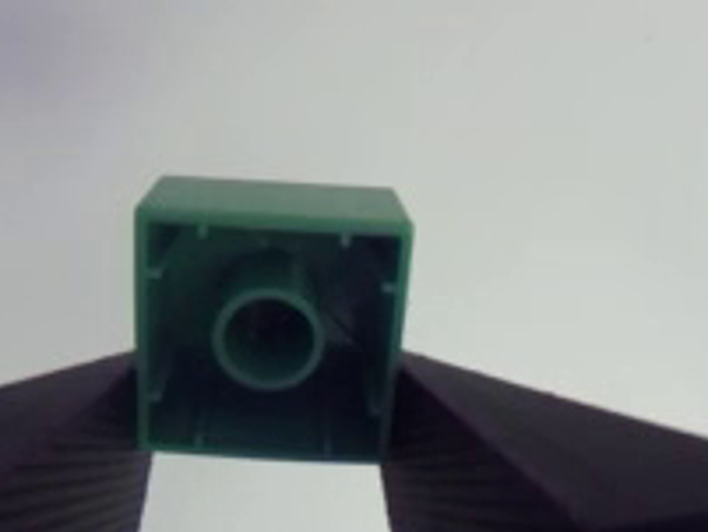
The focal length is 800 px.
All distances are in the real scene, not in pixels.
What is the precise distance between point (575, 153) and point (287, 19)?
97 mm

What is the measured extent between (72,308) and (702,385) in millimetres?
200

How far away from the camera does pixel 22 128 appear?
8.42 inches

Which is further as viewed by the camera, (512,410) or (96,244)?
(96,244)

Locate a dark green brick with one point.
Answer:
(276,311)

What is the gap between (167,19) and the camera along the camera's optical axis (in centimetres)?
21.9

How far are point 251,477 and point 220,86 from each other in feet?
0.37

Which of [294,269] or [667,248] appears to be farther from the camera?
[667,248]

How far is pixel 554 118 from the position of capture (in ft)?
0.78

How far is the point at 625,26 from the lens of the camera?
0.794 feet

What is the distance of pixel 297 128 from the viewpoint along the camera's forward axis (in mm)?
226

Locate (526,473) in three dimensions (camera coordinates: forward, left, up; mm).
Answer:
(57, -13, -15)

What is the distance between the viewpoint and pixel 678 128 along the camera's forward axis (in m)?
0.25

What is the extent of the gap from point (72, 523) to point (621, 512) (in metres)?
0.05

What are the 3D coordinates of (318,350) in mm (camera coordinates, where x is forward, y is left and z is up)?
(93, 4, -10)

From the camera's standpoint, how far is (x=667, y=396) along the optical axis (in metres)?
0.25

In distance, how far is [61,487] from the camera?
6.6 cm

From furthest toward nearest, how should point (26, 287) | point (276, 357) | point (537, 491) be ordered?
1. point (26, 287)
2. point (276, 357)
3. point (537, 491)
